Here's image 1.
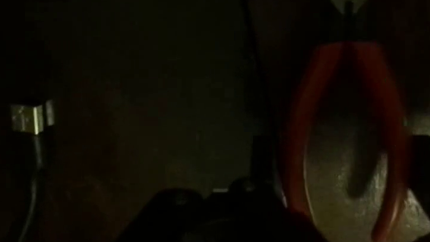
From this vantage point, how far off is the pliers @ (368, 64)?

145 millimetres

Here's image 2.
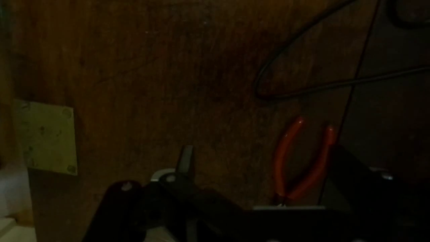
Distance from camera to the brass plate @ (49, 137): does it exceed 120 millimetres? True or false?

True

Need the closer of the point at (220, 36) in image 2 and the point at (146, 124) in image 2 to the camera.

The point at (220, 36) in image 2

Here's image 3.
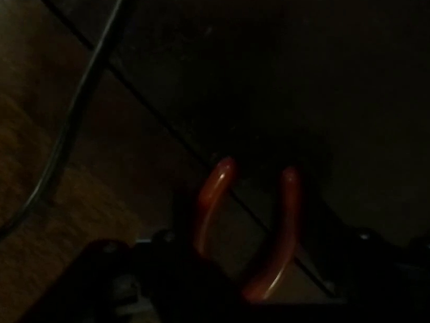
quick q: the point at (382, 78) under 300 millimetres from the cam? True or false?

True

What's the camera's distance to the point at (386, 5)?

148 millimetres

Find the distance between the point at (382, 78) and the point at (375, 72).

4 millimetres

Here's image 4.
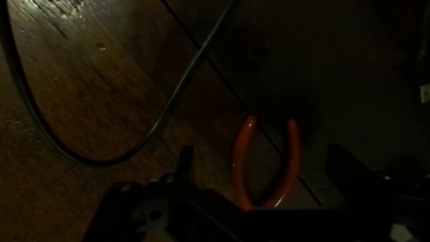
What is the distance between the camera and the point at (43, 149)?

181 millimetres

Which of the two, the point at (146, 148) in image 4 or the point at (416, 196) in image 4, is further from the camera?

The point at (146, 148) in image 4

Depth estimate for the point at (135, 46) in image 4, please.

156 millimetres

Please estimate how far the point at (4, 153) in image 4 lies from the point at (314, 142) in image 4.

228 millimetres

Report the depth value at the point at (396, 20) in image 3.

150 millimetres

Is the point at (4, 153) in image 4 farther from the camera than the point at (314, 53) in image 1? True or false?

True

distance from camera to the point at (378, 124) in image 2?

223 millimetres

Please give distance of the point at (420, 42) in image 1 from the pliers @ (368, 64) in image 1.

25 millimetres

